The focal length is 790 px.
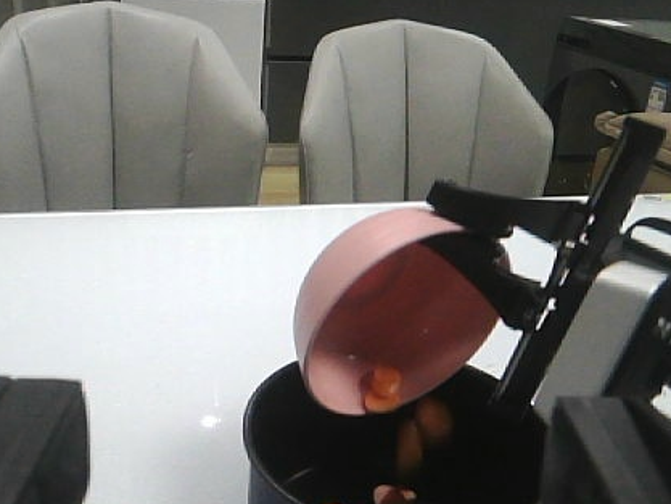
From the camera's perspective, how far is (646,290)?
312 millimetres

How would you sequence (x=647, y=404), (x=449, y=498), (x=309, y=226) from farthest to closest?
(x=309, y=226) → (x=449, y=498) → (x=647, y=404)

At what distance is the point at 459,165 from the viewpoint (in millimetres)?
1461

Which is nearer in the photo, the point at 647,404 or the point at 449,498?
the point at 647,404

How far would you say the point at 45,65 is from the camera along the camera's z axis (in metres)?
1.252

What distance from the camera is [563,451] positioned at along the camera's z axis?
0.327ft

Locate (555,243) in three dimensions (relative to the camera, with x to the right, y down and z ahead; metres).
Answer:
(0.102, -0.004, 0.368)

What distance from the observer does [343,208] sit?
3.217 feet

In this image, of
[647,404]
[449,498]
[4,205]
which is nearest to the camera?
[647,404]

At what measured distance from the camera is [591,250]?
0.357 m

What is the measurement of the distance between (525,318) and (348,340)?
0.391 feet

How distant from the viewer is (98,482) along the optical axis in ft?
1.626

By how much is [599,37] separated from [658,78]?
0.295 meters

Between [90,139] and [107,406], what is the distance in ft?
2.733

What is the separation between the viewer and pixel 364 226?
0.402 metres

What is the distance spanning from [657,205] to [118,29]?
88.4 cm

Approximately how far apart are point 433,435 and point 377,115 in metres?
0.998

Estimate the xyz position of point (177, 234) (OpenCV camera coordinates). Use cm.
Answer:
(-17.4, -2.0, 87.0)

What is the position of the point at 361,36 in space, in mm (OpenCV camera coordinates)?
(46, -384, 1407)

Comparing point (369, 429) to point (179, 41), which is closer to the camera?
point (369, 429)

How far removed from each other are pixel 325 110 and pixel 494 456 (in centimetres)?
92.5

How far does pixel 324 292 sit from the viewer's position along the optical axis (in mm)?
391

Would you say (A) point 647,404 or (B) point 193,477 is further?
(B) point 193,477
